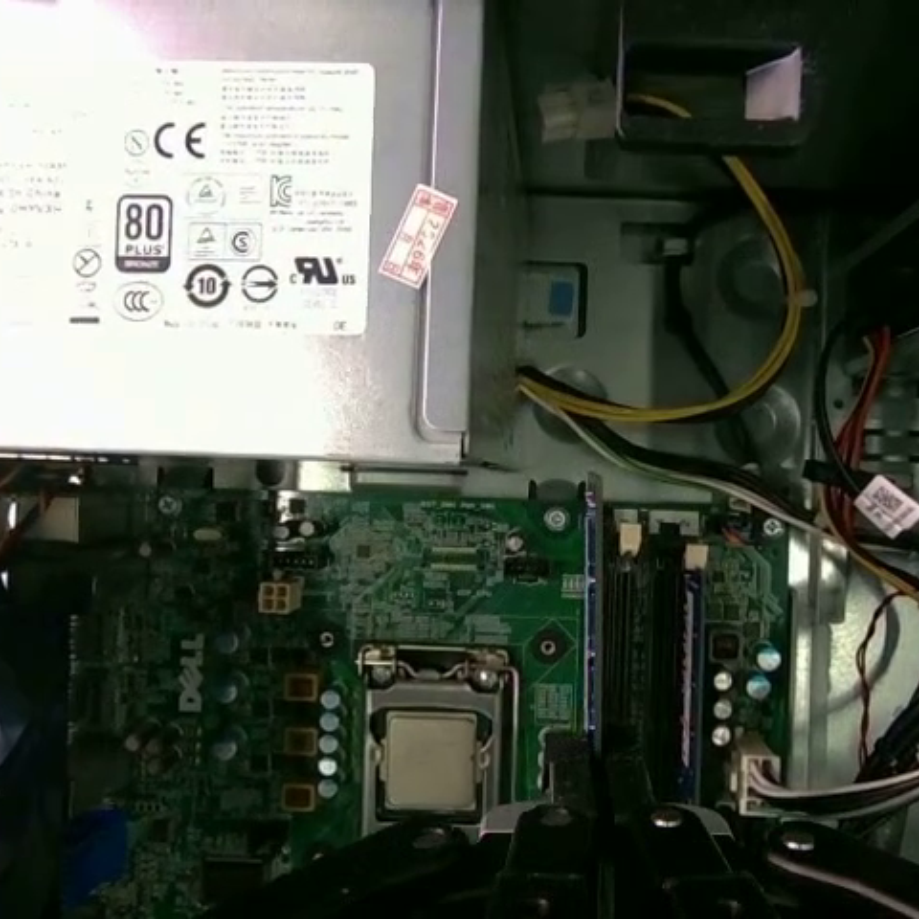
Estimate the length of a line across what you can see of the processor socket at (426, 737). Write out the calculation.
Real span ≈ 4.9 cm
Endpoints: (366, 739), (515, 735)
Span in the image = √((515 − 366)² + (739 − 735)²) = 149 px
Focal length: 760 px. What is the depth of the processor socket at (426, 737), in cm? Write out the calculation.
Distance = focal length × real span ÷ span in the image = 760 × 4.9 ÷ 149 = 25.0 cm
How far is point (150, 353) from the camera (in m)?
0.12
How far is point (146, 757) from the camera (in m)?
0.26
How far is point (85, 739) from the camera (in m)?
0.25
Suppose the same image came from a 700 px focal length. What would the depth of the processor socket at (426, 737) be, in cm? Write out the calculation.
Distance = focal length × real span ÷ span in the image = 700 × 4.9 ÷ 149 = 23.0 cm
